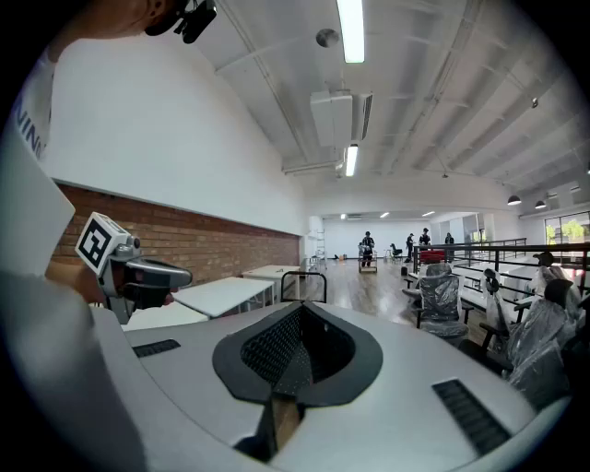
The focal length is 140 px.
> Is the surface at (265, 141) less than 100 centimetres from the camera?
No.
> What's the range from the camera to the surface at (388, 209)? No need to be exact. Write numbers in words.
Three hundred eighty-one centimetres.
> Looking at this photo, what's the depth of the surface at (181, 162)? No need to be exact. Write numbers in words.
Eighty-two centimetres.
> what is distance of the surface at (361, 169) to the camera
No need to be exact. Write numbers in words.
Three hundred eighty-five centimetres.
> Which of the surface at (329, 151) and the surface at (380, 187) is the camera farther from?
The surface at (380, 187).
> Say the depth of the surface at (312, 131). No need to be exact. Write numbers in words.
Two hundred twenty-eight centimetres.
